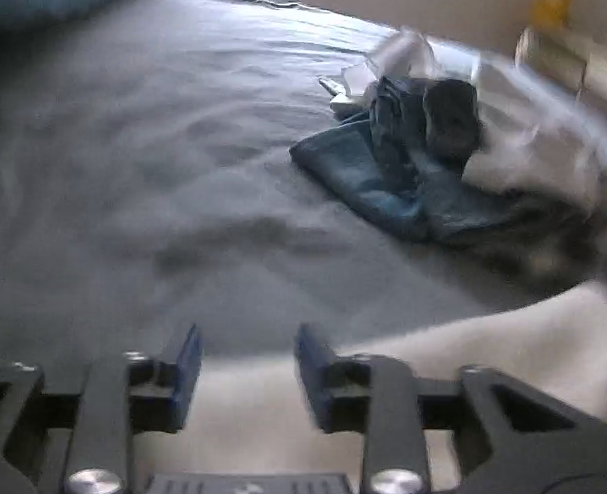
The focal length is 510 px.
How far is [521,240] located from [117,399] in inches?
17.45

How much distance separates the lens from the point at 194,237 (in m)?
0.354

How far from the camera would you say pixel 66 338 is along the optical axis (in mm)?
252

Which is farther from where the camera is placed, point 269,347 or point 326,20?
point 326,20

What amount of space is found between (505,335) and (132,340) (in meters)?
0.209

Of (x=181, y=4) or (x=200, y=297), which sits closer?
(x=200, y=297)

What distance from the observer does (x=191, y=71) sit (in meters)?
0.566

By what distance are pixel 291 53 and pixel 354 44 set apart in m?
0.169

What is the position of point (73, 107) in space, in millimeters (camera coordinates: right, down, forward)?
(-216, -131, 435)

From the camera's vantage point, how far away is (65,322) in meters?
0.260

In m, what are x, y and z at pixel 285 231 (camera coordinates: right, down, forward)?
(-0.013, -0.011, 0.389)

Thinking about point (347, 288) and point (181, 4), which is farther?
point (181, 4)

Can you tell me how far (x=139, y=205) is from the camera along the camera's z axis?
1.179 ft

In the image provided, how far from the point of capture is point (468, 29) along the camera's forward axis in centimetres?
210.9

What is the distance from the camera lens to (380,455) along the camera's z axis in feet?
0.228

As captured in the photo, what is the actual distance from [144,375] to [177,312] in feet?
0.671

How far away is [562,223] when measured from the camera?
1.487 ft

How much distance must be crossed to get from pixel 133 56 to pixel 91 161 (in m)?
0.239

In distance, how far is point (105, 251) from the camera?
1.031ft

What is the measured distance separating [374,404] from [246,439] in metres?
0.135

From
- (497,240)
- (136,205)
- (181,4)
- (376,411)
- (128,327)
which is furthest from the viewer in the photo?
(181,4)

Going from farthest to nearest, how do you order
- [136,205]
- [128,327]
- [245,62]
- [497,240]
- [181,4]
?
1. [181,4]
2. [245,62]
3. [497,240]
4. [136,205]
5. [128,327]

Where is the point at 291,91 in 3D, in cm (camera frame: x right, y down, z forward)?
(-1.2, -18.7, 59.7)
